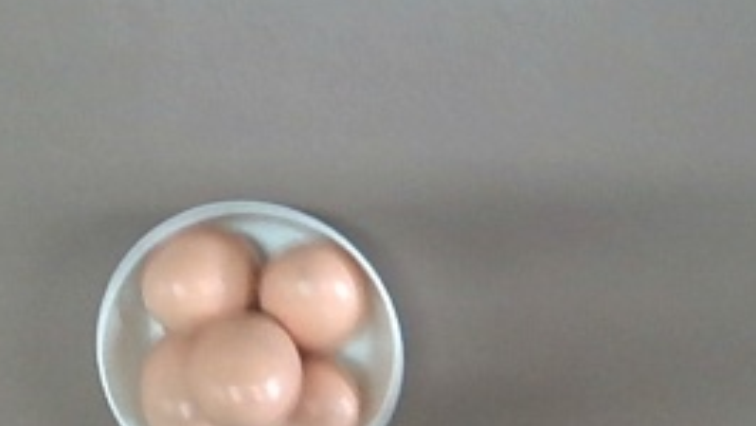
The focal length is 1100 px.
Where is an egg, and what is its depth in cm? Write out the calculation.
Position in the image: (200, 279)
Edges: (142, 298), (256, 254)
Apparent size = sqrt((256 - 142)^2 + (298 - 254)^2) = 122 px
Physical size: about 4.7 cm
Distance from the camera = focal length * physical size / apparent size = 1100 * 4.7 / 122 = 42.4 cm
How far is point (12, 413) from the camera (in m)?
0.48
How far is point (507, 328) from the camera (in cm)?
46.6
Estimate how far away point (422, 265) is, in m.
0.46
